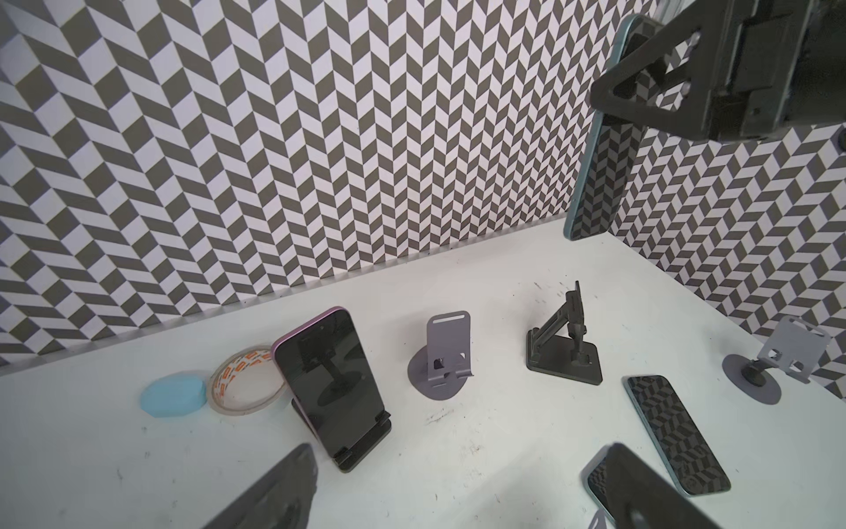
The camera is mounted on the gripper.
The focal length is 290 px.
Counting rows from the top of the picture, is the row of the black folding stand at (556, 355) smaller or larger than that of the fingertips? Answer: Smaller
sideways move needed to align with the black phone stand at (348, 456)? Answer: Left: 11.9 cm
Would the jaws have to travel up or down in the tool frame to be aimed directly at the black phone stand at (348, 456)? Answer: Down
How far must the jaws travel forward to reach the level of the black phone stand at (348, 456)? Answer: 15.8 cm
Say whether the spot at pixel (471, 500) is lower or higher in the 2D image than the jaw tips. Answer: Lower
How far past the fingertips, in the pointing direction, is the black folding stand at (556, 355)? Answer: 30.7 cm
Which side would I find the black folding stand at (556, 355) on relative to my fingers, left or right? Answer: Right
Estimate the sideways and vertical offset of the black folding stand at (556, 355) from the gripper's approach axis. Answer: Right: 16.1 cm, down: 20.6 cm
